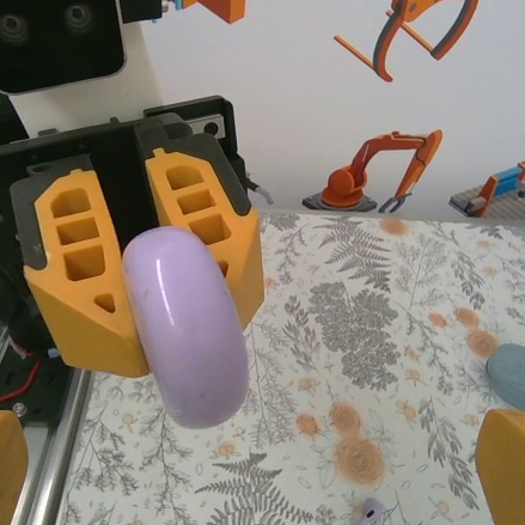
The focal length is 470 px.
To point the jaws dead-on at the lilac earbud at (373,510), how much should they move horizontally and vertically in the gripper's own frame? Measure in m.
0.104 meters right; 0.287 meters down
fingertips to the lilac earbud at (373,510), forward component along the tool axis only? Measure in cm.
19.1 centimeters
